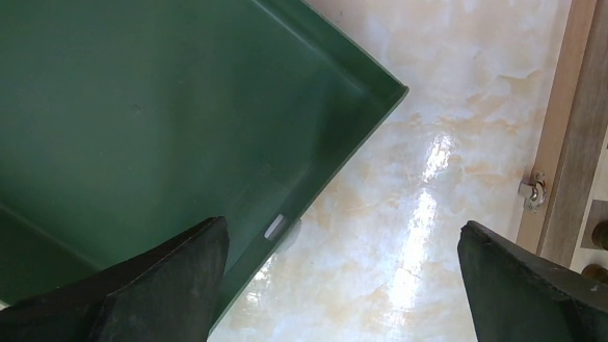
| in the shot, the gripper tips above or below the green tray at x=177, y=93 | below |
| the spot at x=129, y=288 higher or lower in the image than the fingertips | lower |
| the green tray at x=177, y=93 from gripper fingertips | 0.132m |
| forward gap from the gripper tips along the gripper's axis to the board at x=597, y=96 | 0.104m |
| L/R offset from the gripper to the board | 0.146m right |
